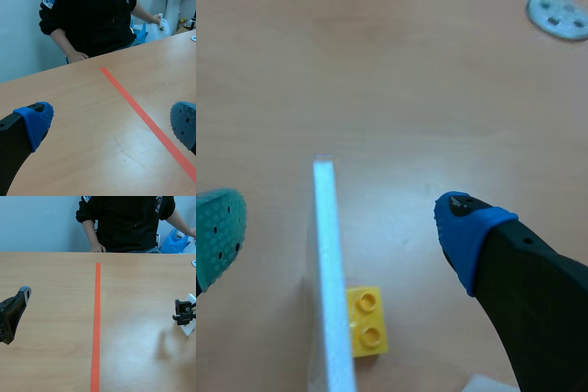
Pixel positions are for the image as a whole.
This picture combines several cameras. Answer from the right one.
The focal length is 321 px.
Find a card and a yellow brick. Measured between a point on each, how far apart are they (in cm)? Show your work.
Card: pixel (328, 237), depth ≈ 8.7 cm
Yellow brick: pixel (366, 321), depth ≈ 16.6 cm
Offset across the image ≈ 5.5 cm
Depth offset = 16.6 − 8.7 = 7.9 cm
Total distance = √(offset across the image² + depth offset²) = √(5.5² + 7.9²) = 9.6 cm
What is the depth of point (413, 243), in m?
0.20
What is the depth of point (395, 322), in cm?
17.7
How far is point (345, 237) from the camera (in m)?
0.20
